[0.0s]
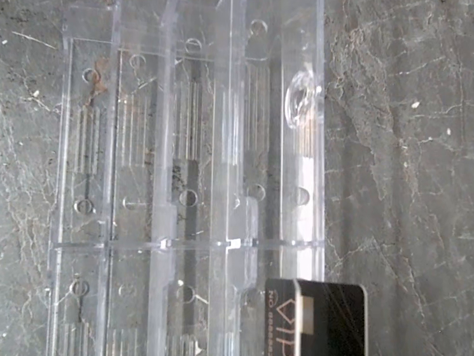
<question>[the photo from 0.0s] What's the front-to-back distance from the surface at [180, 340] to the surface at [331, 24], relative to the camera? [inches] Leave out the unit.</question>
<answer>1.6</answer>
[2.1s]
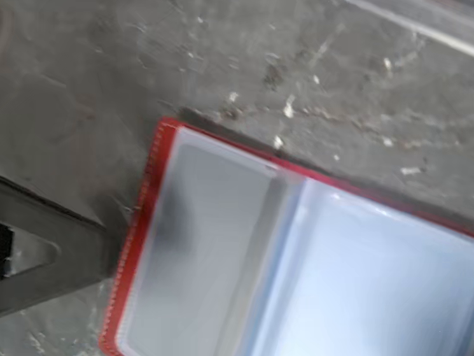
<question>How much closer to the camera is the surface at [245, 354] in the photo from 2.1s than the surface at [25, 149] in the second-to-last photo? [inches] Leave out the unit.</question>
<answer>2.8</answer>
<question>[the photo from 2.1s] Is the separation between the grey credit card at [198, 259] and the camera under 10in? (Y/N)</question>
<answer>Y</answer>
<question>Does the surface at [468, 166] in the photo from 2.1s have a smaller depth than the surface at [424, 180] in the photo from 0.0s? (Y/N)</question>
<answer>Y</answer>
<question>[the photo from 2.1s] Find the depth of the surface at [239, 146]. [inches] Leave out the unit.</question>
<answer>6.8</answer>
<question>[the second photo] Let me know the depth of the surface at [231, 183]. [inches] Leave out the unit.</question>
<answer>6.5</answer>
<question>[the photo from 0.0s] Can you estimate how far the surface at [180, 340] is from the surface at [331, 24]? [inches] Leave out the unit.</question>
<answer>7.4</answer>
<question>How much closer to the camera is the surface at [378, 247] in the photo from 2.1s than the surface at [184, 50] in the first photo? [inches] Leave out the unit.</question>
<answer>4.4</answer>
